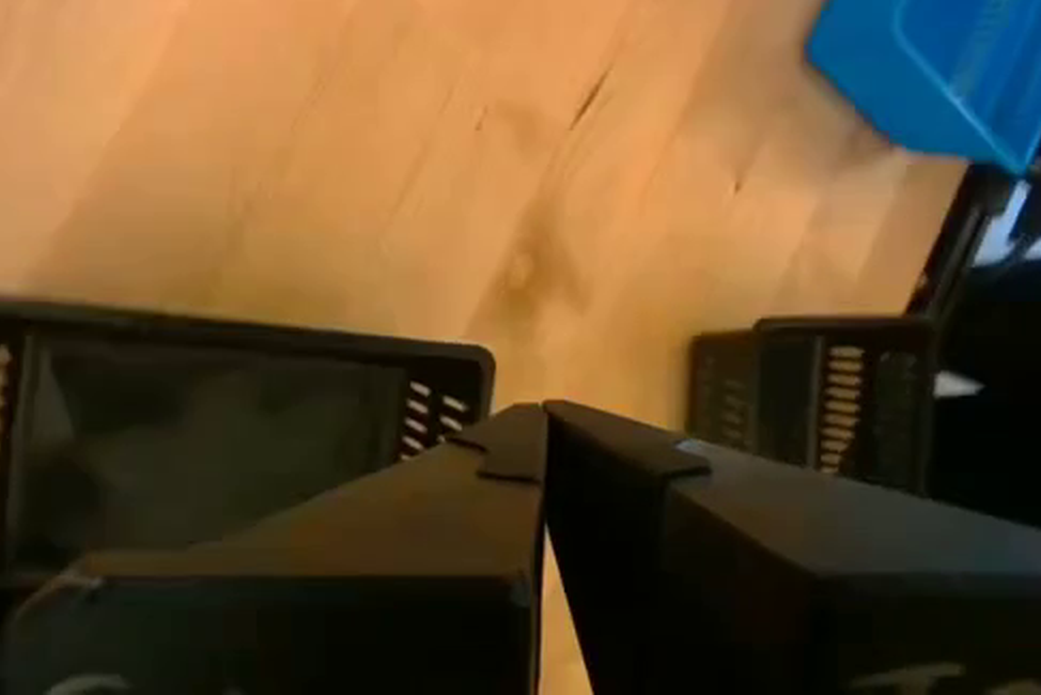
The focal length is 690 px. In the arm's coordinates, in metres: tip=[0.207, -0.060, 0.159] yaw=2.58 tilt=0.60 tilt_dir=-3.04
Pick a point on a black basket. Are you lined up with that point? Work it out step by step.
Black basket: at (184, 428)
Where the gripper would land if lowered vertically: (531, 437)
Gap right in the picture ≈ -0.035 m
Gap up in the picture ≈ -0.019 m
Picture right, in the arm's axes = (cos(yaw), sin(yaw)) = (cos(2.58), sin(2.58)) = (-0.846, 0.533)
Picture up, in the arm's axes = (-sin(yaw), cos(yaw)) = (-0.533, -0.846)
Move = gap right × picture right + gap up × picture up = -0.035 × (-0.846, 0.533) + (-0.019) × (-0.533, -0.846) = (0.040, -0.003) m
Target = tip + move = (0.207, -0.060) + (0.040, -0.003) = (0.247, -0.063) m
Distance to move = √(0.040² + (-0.003)²) = 0.040 m
Lined up (within 0.02 m)? 0.040 ≥ 0.02, so no
